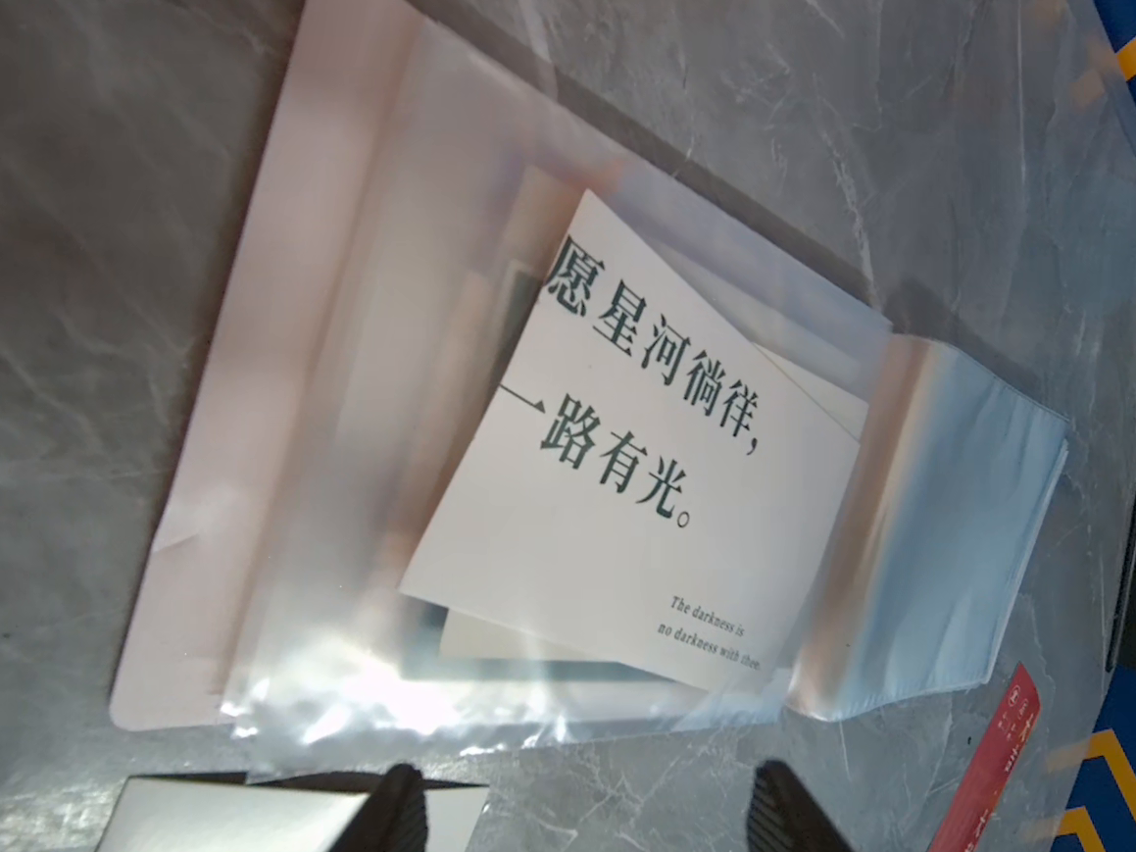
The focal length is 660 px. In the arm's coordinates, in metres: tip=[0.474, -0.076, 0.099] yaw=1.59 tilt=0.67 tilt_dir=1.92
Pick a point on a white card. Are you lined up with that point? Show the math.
White card: at (649, 560)
Where the gripper would land, going straight down: (418, 606)
Error right in the image ≈ 0.065 m
Error up in the image ≈ -0.007 m, ignoring height (the point only appears above the landing spot because of the viewpoint)
Image right, in the arm's axes = (cos(yaw), sin(yaw)) = (cos(1.59), sin(1.59)) = (-0.019, 1.000)
Image up, in the arm's axes = (-sin(yaw), cos(yaw)) = (-1.000, -0.019)
Move = error right · image right + error up · image up = 0.065 · (-0.019, 1.000) + (-0.007) · (-1.000, -0.019) = (0.006, 0.065) m
New position = tip + move = (0.474, -0.076) + (0.006, 0.065) = (0.480, -0.011) m
Distance to move = √(0.006² + 0.065²) = 0.065 m
Lined up (within 0.02 m)? 0.065 ≥ 0.02, so no
